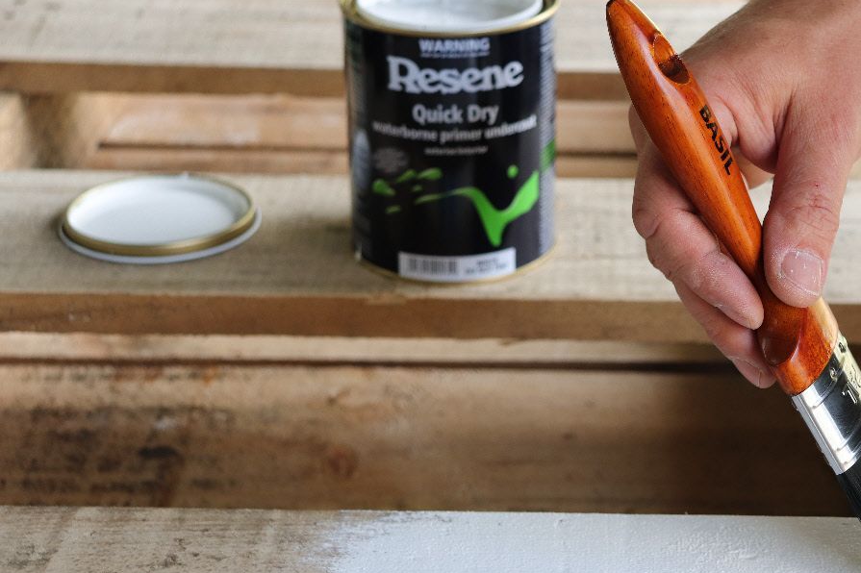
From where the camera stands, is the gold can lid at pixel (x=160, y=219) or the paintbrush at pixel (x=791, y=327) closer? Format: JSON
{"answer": "paintbrush"}
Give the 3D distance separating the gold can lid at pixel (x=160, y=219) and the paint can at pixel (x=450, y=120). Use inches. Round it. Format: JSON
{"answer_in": 6}
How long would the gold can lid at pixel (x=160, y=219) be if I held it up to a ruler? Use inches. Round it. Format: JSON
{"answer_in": 4}
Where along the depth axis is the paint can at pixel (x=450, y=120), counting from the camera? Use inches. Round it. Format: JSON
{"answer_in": 30}
